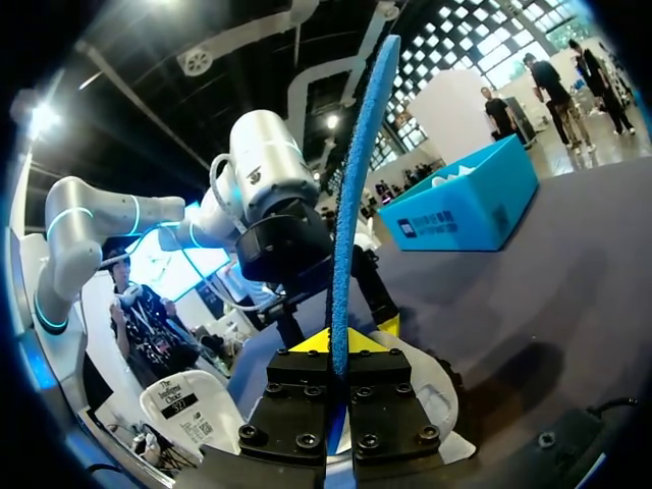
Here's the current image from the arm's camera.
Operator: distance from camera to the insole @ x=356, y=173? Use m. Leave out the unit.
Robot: 0.07
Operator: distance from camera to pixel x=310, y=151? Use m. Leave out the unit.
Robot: 7.29
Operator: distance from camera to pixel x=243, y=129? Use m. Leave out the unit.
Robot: 0.26
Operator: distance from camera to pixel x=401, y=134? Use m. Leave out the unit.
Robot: 6.46
